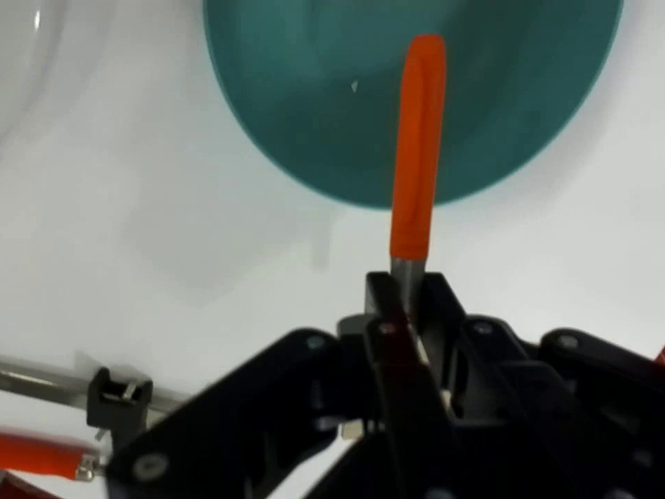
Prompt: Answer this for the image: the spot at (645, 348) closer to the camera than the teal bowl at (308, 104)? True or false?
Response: false

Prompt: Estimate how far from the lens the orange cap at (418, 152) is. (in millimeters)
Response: 151 mm

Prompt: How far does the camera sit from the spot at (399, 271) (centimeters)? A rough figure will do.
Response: 16 cm

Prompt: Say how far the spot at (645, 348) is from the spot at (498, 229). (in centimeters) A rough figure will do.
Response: 16 cm

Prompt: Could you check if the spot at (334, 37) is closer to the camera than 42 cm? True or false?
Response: true

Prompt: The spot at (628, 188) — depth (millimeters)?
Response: 326 mm

